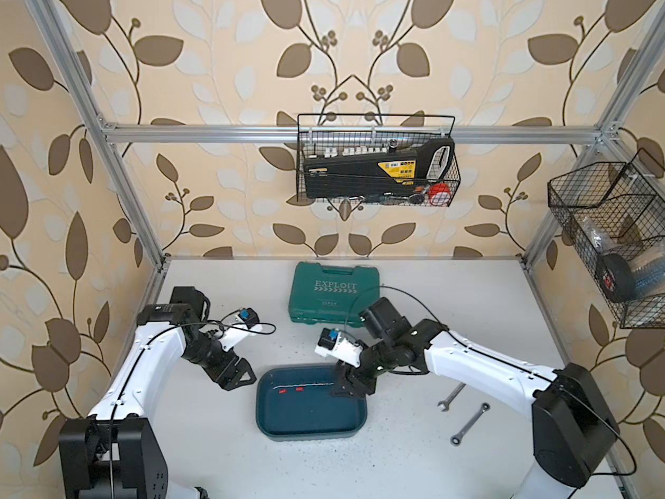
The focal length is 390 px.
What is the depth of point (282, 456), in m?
0.857
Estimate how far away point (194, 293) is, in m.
0.716
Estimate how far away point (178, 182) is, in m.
1.062
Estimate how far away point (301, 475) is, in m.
0.837
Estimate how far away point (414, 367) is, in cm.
65.3
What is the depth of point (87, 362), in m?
0.917
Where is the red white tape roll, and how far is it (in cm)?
(440, 193), 87.5 cm
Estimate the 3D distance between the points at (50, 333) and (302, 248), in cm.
70.3
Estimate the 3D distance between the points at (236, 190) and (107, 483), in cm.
80.7
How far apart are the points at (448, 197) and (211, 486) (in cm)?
82.9
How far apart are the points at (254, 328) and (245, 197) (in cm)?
47.4
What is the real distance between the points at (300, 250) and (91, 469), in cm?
88.6
